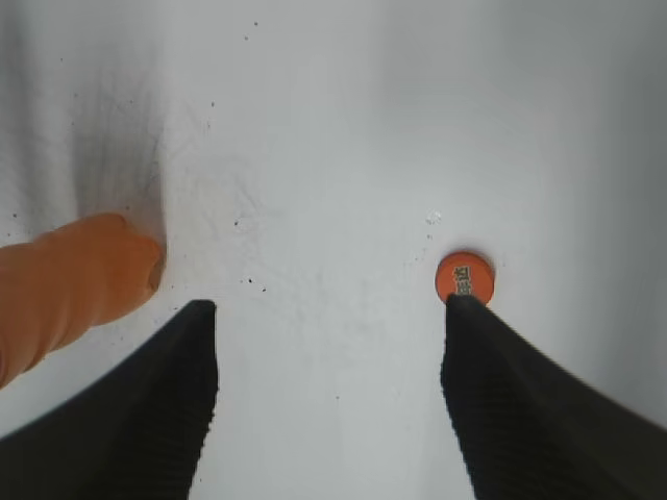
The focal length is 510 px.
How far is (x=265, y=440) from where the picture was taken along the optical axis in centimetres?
33.0

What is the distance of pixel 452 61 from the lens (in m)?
0.243

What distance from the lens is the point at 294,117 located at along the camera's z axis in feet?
0.887

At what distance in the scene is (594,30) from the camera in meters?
0.225

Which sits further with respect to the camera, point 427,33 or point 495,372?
point 427,33

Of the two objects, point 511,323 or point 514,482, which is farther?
point 511,323

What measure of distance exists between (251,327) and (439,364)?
11.3cm

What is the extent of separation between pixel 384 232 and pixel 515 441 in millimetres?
195

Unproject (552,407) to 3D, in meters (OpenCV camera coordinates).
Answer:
(0.032, 0.026, 0.075)

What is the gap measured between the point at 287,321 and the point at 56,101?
0.189 meters

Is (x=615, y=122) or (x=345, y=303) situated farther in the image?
(x=345, y=303)

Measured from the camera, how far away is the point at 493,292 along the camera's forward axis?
25.9 cm

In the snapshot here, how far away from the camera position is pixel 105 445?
0.066m

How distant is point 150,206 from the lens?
0.308 m

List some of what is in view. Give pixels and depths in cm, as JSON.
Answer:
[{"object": "bottle", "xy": [64, 286], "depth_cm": 24.2}, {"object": "cap", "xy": [465, 274], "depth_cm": 25.5}]

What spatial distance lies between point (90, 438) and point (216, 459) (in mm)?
309

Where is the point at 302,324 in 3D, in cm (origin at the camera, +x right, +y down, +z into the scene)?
(-1.9, 5.5, 30.1)

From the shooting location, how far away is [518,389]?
0.081m
